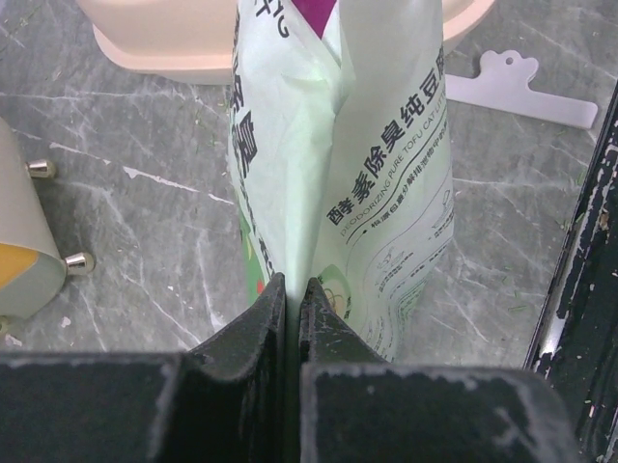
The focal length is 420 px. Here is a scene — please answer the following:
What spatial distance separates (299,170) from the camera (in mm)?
125

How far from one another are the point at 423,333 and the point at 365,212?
0.695 feet

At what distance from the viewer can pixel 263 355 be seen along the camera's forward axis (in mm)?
77

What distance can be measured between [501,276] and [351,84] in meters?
0.264

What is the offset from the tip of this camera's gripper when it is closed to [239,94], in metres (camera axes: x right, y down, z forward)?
(-0.023, -0.070, 0.008)

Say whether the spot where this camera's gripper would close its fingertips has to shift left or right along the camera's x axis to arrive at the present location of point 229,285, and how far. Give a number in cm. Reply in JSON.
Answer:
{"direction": "left", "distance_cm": 7.3}

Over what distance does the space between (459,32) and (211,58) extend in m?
0.192

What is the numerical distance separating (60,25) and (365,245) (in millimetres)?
537

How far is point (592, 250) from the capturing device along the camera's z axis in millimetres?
317

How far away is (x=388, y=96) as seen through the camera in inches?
5.85

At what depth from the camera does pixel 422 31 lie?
0.149m

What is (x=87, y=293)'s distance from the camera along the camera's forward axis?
451 mm

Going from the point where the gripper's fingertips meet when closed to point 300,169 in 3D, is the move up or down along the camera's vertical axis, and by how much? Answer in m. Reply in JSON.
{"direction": "up", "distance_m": 0.037}

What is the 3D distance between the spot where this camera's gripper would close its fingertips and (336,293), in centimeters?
2.6

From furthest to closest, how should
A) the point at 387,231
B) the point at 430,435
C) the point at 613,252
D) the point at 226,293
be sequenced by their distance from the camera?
the point at 226,293, the point at 613,252, the point at 387,231, the point at 430,435

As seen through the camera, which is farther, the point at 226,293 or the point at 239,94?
the point at 226,293

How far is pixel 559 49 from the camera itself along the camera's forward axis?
343mm

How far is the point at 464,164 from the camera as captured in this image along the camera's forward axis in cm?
35.3

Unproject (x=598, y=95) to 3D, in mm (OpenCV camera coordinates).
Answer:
(234, -110, 329)

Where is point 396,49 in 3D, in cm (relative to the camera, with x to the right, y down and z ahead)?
(3.1, -6.3, 14.4)

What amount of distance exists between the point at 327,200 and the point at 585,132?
0.945 feet

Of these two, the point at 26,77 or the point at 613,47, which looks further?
the point at 26,77

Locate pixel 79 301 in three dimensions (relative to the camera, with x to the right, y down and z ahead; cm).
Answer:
(-24.8, 7.6, 45.3)

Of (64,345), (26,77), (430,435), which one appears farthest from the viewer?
(26,77)

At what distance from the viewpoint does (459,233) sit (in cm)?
34.7

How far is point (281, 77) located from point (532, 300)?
0.286 meters

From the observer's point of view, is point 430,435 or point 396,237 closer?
point 430,435
